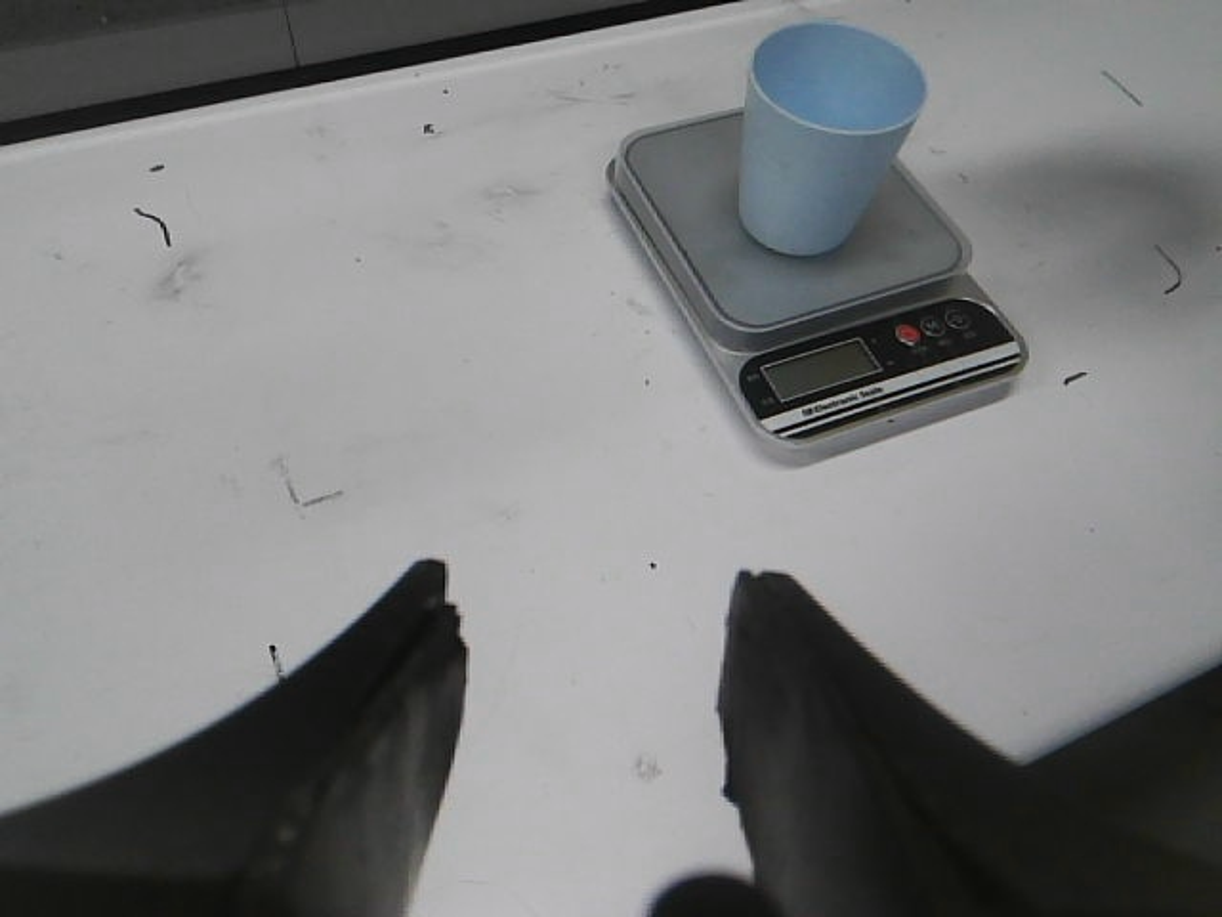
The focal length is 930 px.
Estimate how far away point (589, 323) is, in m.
0.466
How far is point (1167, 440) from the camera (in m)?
0.449
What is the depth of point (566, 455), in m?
0.420
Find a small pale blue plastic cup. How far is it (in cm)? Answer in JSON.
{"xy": [833, 90], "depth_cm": 43.3}
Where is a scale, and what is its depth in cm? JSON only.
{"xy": [854, 344], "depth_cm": 44.1}
